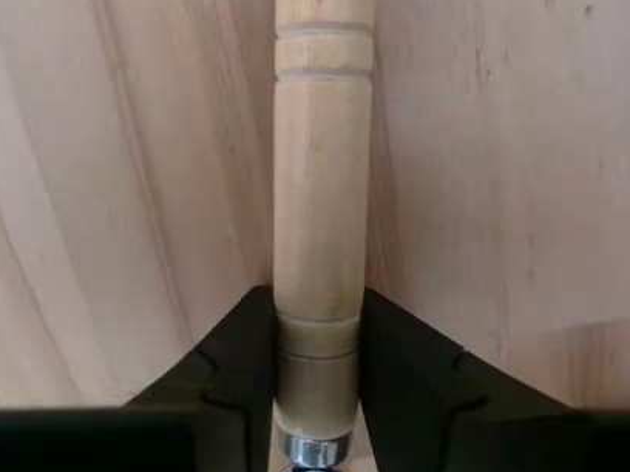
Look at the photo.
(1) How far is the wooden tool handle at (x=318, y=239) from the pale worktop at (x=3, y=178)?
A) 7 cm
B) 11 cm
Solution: A) 7 cm
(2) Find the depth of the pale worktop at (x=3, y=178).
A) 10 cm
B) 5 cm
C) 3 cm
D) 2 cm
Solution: A) 10 cm
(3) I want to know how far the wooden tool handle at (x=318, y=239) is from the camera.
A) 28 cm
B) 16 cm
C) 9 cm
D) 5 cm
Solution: C) 9 cm
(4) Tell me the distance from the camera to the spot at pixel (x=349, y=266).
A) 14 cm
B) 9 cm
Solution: B) 9 cm
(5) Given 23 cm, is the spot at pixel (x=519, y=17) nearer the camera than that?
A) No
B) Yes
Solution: B) Yes
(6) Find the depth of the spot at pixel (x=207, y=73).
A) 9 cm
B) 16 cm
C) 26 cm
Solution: A) 9 cm
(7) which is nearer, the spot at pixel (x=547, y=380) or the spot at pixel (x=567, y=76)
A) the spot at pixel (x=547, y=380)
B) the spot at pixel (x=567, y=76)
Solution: B) the spot at pixel (x=567, y=76)
